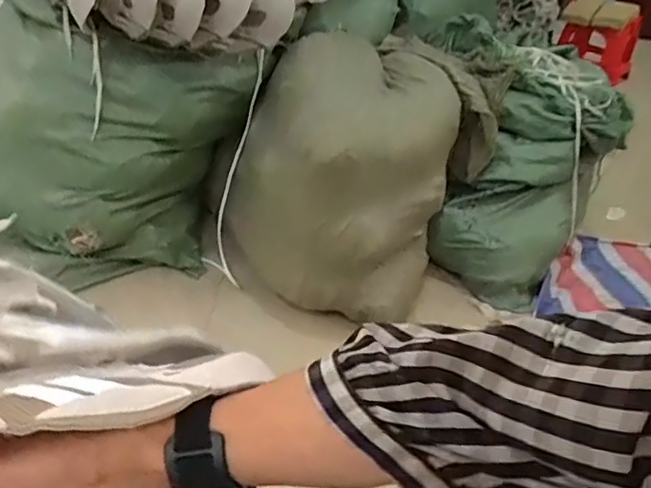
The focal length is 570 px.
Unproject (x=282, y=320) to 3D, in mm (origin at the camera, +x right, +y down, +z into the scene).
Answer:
(-82, 144, 1090)

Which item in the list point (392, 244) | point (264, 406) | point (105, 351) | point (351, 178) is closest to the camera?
point (264, 406)

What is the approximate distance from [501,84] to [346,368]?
95.2cm

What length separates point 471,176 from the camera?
1204 millimetres

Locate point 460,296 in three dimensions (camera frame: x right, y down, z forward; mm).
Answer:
(275, 107, 1173)

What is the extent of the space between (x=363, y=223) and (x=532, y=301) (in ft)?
1.445

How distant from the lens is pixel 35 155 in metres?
1.058

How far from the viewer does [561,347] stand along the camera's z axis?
27.2cm

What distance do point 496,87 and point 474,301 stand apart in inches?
16.77

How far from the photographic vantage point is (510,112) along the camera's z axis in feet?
3.666

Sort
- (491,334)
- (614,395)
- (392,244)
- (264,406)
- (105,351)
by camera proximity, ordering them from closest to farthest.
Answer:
1. (614,395)
2. (491,334)
3. (264,406)
4. (105,351)
5. (392,244)

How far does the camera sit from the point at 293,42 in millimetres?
1088

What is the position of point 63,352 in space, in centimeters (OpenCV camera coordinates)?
(-16.0, 6.6, 35.1)

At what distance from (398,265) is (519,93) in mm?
417

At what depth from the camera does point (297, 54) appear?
1047 millimetres

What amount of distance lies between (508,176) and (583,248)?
12.37 inches

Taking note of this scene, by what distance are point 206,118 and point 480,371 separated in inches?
33.90

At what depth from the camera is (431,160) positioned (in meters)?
1.025

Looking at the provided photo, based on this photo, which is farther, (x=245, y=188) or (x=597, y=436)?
(x=245, y=188)

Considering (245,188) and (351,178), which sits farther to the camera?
(245,188)

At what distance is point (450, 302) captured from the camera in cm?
116.7

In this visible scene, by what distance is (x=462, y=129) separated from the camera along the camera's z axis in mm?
1090
